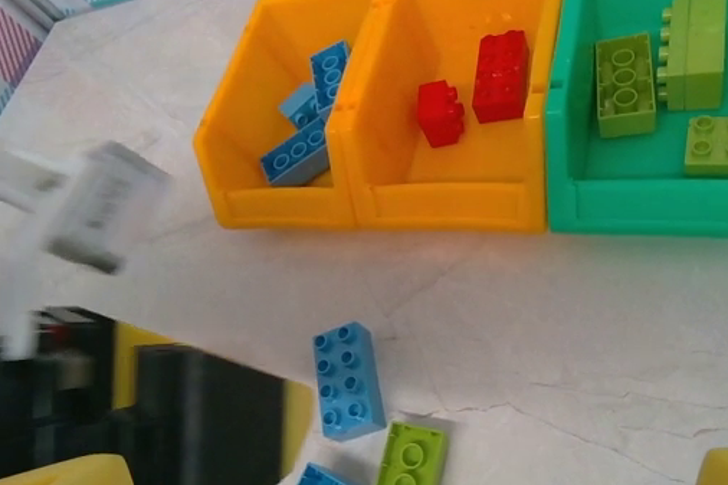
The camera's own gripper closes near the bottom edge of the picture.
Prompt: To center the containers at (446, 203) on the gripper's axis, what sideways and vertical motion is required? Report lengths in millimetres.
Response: 23 millimetres right and 40 millimetres down

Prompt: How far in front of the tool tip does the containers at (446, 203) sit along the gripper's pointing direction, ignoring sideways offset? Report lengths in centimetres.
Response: 24.6 centimetres

